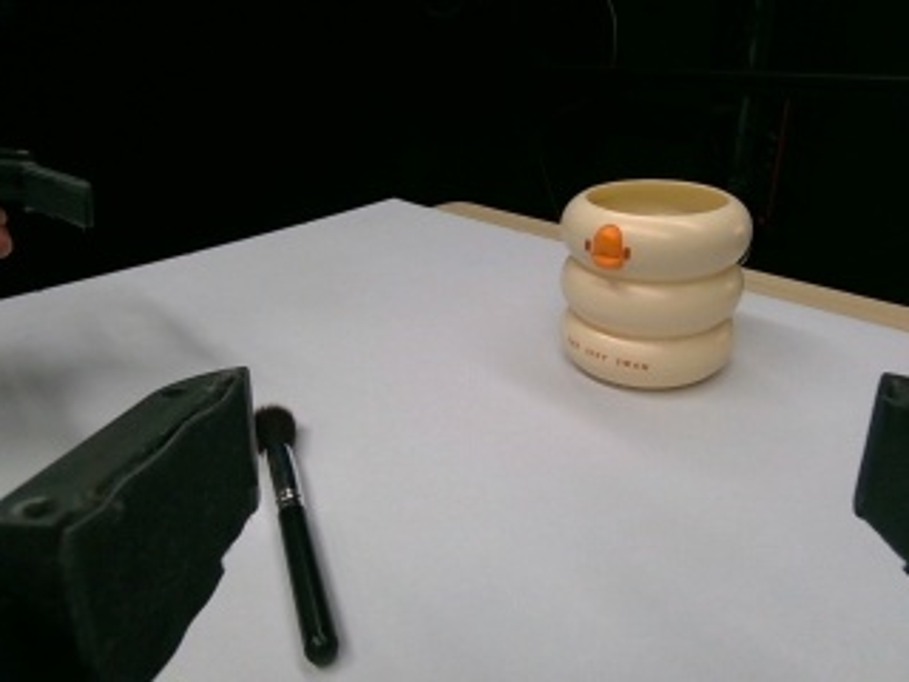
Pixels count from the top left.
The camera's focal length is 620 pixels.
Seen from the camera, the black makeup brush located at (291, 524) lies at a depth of 25.2 centimetres.
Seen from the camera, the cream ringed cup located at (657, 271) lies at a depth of 31.1 centimetres.
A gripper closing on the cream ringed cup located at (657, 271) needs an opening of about 9.6 centimetres.
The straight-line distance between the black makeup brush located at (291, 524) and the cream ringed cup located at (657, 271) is 20.7 centimetres.
